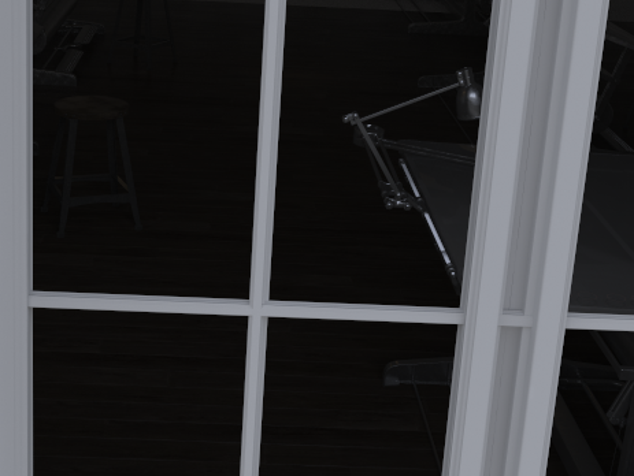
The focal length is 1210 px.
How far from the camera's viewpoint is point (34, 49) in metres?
7.46

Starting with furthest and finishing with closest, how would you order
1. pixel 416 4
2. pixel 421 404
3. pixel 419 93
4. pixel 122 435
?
pixel 416 4, pixel 419 93, pixel 421 404, pixel 122 435

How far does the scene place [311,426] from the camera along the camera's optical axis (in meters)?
3.68

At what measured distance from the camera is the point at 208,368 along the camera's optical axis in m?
3.98

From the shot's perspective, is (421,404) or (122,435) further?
(421,404)

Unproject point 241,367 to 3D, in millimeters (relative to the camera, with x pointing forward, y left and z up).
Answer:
(4005, 248, -422)

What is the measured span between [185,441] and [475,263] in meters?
2.18

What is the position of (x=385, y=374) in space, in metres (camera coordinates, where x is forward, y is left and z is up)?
(3.94, -0.22, -0.43)

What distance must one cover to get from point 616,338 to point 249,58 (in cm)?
543

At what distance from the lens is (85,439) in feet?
11.5

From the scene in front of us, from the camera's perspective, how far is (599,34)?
1415 mm

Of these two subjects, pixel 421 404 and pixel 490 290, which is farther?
pixel 421 404

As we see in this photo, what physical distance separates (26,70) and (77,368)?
2.62 metres

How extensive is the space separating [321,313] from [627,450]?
5.22ft

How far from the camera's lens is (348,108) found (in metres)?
7.38

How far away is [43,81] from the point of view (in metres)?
7.44

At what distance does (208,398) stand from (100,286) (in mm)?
946

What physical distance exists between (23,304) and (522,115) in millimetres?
649

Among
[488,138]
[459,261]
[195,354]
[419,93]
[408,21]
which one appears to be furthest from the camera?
[408,21]

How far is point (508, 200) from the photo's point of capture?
148cm

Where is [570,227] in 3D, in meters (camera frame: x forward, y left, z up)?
(1.49, -0.31, 0.01)

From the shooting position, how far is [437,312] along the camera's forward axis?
1549 millimetres

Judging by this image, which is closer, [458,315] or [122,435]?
[458,315]
